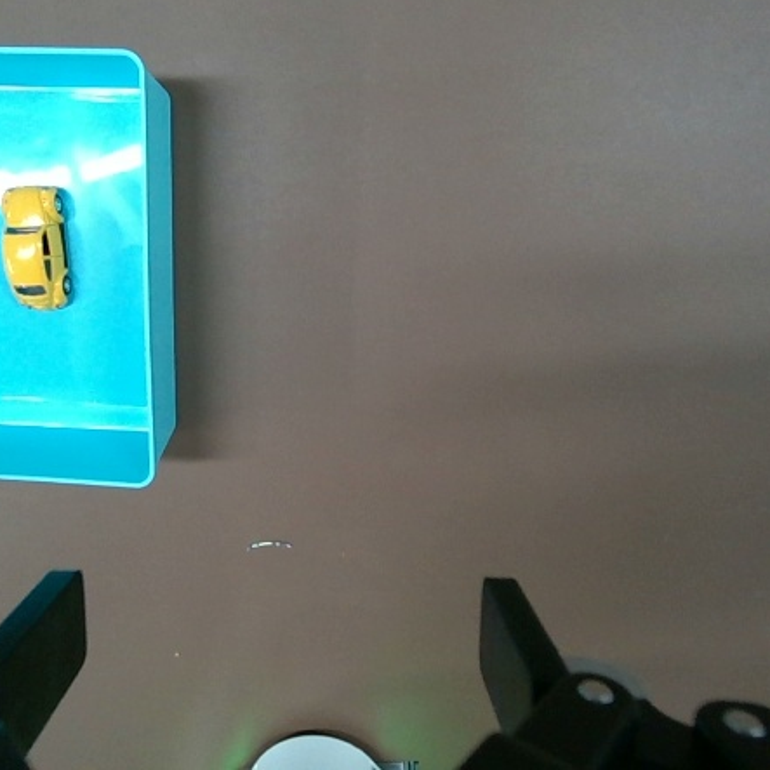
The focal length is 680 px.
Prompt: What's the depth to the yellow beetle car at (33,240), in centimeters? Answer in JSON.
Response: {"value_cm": 55.6}

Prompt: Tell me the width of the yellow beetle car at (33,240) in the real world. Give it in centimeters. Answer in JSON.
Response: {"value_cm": 5.1}

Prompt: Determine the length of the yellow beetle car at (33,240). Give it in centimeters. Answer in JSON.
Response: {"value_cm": 10.2}

